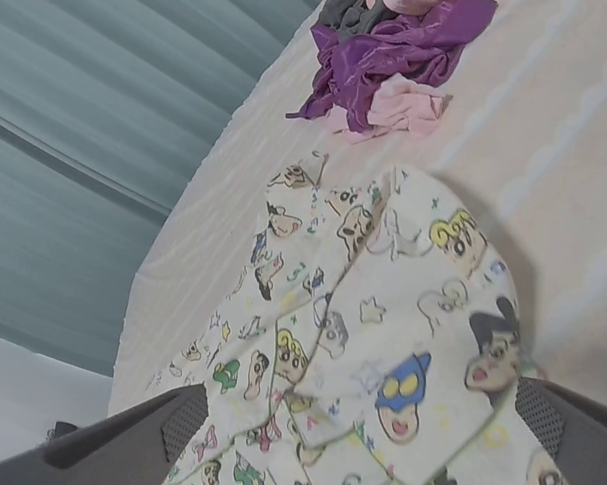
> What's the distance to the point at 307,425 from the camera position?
10 in
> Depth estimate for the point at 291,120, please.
24 in
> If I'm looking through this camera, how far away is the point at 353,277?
10 in
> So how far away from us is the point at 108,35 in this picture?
47 in
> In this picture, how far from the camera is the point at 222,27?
50 in
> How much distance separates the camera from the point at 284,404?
11 in
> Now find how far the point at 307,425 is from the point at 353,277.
5 in
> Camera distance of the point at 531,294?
6 in
